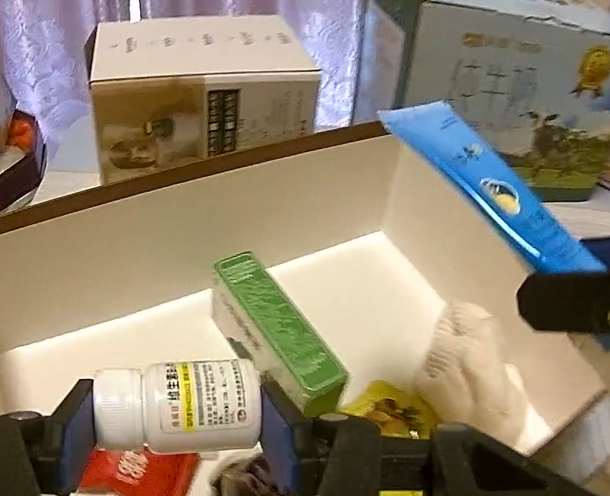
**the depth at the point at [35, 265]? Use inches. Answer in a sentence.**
That's 12.0 inches.

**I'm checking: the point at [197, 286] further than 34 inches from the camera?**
No

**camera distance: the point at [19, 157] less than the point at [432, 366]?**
No

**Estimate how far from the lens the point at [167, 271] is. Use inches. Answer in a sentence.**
The camera is 14.6 inches from the point at [167, 271].

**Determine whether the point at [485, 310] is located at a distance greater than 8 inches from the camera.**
Yes

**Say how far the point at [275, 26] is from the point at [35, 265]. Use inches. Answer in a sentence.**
My estimate is 12.2 inches.

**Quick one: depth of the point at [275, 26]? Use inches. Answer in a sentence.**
It's roughly 18.7 inches from the lens.

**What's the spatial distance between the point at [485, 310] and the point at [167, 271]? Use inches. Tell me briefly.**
Straight line: 9.3 inches.

